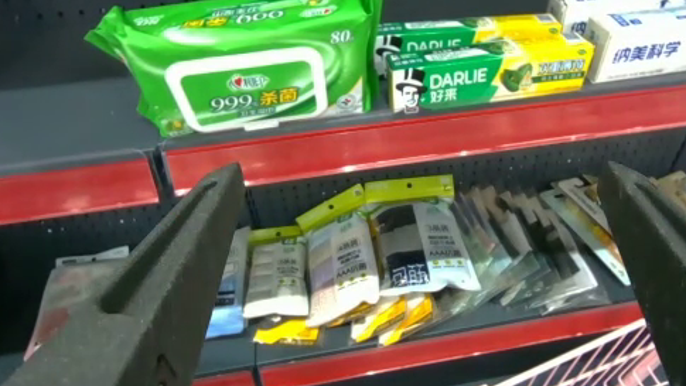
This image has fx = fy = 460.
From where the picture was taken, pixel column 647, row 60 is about 451 mm away.
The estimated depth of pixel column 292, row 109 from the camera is 400 mm.
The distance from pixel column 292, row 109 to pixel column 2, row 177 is 248 mm.
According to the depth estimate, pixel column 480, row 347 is 898 mm from the camera.
